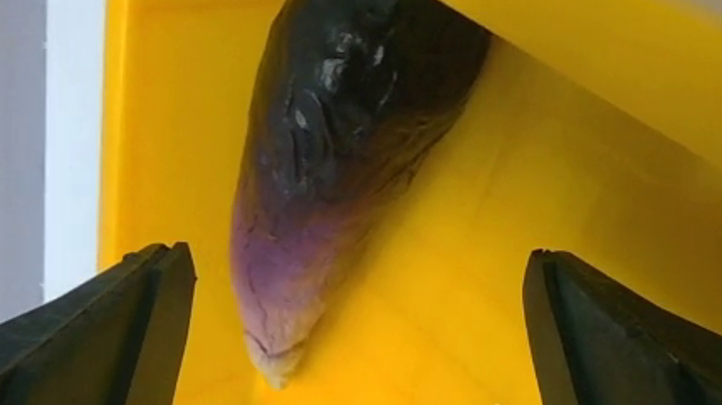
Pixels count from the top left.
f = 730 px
Relative to the line the gripper points along, is the eggplant at pixel x=375, y=56 more than 20mm off? Answer yes or no.
Answer:
Yes.
Would the fingertips end up short of the eggplant at pixel x=375, y=56 if the gripper moved forward exactly 50mm? Answer yes or no.
Answer:
No.
